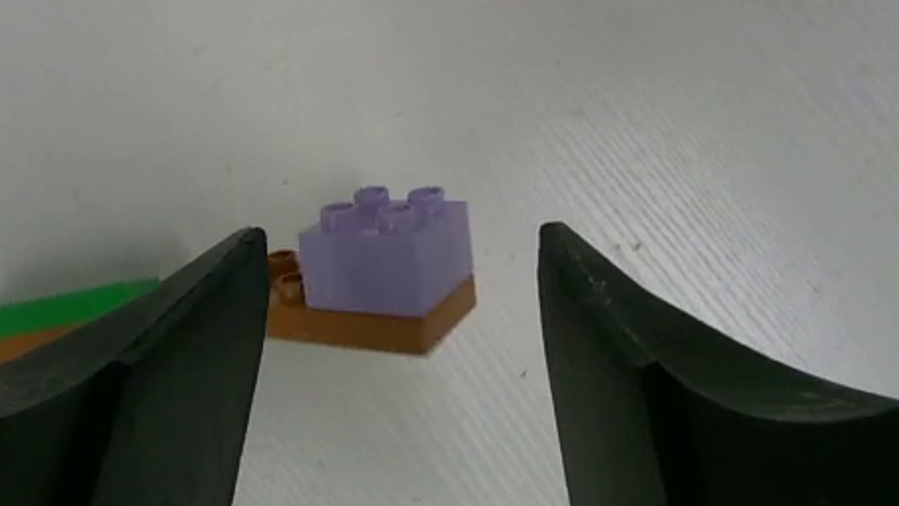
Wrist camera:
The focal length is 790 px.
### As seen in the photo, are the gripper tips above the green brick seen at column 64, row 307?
Yes.

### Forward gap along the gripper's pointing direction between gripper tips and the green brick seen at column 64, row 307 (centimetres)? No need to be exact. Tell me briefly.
Something like 4cm.

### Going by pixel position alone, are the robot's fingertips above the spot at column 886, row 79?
No.

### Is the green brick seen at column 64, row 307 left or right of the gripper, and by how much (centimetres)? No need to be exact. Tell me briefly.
11cm to the left, roughly.

